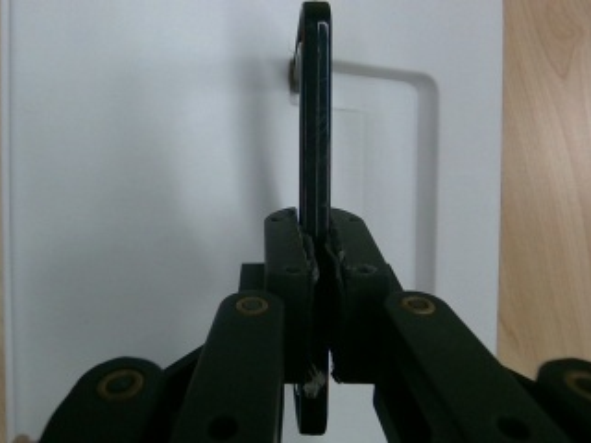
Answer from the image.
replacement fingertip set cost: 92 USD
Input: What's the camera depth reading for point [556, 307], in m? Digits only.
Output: 0.229
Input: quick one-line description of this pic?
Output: A black two-finger gripper is holding a slim dark object over a white molded surface, with light wood visible at the side.
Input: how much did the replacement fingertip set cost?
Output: 92 USD
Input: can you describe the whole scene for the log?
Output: The view looks past a black gripper with brass-colored pivots, its fingers closed on a thin dark object. Behind it is a white panel or tray with a recessed outline on the right. Light wood-grain surface shows along the right edge.
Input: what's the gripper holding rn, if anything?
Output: It's gripping a thin, dark, flat object, seen edge-on.
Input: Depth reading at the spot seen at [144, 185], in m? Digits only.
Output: 0.175
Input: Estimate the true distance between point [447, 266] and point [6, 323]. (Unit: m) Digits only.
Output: 0.209
